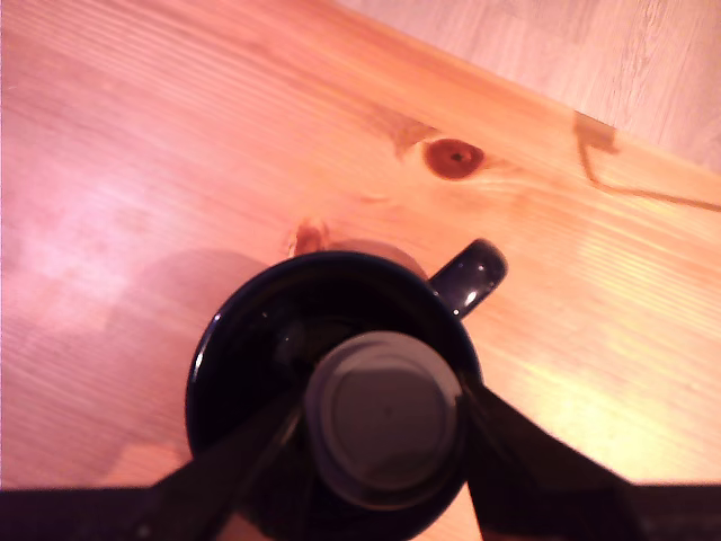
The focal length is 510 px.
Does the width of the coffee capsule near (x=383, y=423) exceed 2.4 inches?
no
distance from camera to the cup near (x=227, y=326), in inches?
5.6 inches
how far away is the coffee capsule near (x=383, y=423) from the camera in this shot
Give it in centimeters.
10.3 centimeters
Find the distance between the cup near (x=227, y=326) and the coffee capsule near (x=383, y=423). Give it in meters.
0.060 meters
